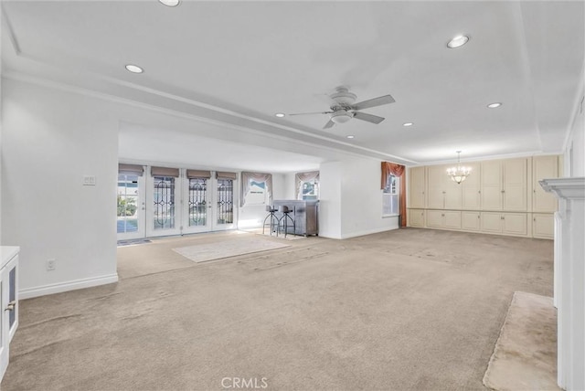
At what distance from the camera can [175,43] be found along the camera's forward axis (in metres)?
2.17

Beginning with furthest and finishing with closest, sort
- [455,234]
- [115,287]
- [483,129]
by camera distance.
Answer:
[455,234]
[483,129]
[115,287]

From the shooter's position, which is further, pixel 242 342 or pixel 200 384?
pixel 242 342

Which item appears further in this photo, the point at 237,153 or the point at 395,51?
the point at 237,153

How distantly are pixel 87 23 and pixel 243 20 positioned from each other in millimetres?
1156

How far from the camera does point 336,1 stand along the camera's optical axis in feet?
5.57

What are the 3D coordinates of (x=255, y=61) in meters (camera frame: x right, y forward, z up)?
(-0.35, 2.48, 1.26)

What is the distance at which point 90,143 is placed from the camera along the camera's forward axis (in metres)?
3.09

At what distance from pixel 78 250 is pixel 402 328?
3.52m

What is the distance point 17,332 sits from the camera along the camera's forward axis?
208cm

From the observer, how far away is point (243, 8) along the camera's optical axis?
1.77 m

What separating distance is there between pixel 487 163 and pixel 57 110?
9536mm

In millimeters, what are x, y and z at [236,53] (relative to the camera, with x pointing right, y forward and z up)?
(-499, 2334, 1262)

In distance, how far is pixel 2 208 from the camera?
2625mm

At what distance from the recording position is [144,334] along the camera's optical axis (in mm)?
2086

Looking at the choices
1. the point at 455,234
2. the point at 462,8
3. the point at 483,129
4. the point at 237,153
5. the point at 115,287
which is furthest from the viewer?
the point at 455,234

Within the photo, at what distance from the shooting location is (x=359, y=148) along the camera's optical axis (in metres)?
6.50

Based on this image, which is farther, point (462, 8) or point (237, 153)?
point (237, 153)

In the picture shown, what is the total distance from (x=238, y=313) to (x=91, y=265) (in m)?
1.99

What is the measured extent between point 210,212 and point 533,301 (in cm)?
800

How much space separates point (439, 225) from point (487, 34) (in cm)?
770

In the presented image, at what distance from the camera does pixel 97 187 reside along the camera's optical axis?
314cm

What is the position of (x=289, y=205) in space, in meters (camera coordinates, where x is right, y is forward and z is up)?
(-0.10, 7.86, -0.29)
